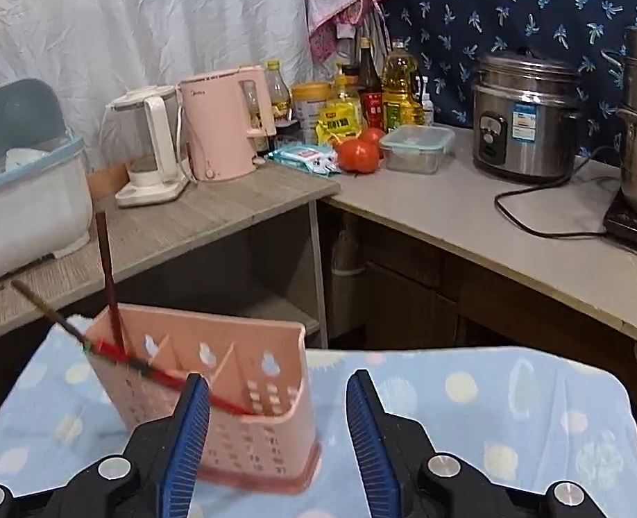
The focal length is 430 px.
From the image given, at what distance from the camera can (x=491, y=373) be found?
417mm

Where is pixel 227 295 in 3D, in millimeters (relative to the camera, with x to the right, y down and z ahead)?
(-243, 98, 1139)

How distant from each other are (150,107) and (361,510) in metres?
0.737

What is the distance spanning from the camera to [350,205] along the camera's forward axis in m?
0.806

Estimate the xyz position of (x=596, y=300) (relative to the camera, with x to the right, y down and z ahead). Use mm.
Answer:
(377, 50, 491)

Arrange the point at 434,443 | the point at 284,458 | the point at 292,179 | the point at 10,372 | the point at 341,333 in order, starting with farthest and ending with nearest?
the point at 341,333, the point at 292,179, the point at 10,372, the point at 434,443, the point at 284,458

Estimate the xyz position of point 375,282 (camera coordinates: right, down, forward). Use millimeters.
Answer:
(138, 55, 1028)

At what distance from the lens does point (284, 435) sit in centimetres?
30.0

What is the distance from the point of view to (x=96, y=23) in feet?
2.442

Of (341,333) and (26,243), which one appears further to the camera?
(341,333)

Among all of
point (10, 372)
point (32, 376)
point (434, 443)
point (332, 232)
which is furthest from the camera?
point (332, 232)

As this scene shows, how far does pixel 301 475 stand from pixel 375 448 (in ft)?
0.938

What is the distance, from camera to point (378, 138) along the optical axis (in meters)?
0.973

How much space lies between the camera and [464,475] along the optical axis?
0.240 ft

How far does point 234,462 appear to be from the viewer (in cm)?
32.9

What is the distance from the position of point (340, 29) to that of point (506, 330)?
971 mm

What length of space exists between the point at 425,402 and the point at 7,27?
0.985m

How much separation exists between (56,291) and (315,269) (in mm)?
546

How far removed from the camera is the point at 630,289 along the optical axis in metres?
0.501

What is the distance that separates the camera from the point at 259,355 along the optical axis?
0.337 metres

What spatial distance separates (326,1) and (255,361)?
3.679ft

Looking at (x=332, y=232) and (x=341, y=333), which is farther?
(x=341, y=333)
